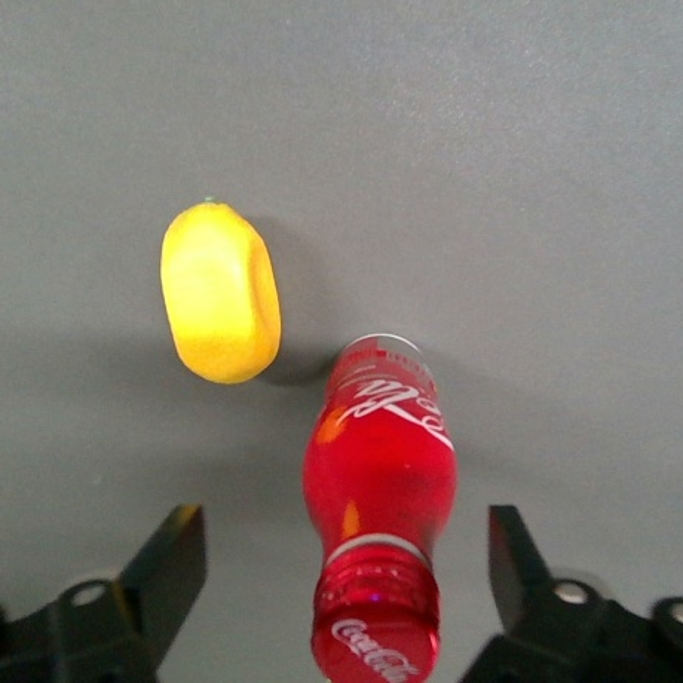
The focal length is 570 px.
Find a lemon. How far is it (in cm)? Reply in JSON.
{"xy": [219, 294], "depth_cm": 23.2}
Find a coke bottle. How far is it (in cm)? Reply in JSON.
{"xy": [379, 475], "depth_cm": 14.1}
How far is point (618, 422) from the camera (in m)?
0.297
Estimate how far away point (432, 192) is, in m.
0.272
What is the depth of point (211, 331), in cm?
23.5
